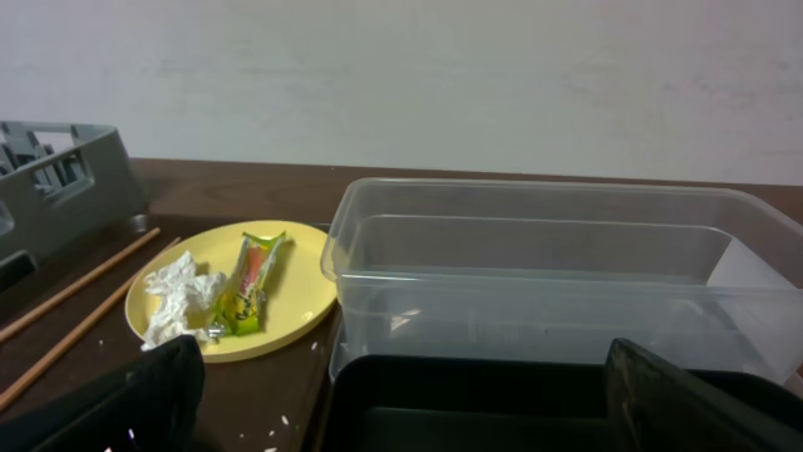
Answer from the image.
To line the gripper up with the snack wrapper, it needs to move 13.1 cm to the left.
To line the gripper up with the plate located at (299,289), it needs to move 9.0 cm to the left.
In this image, the depth of the snack wrapper is roughly 33.7 cm.
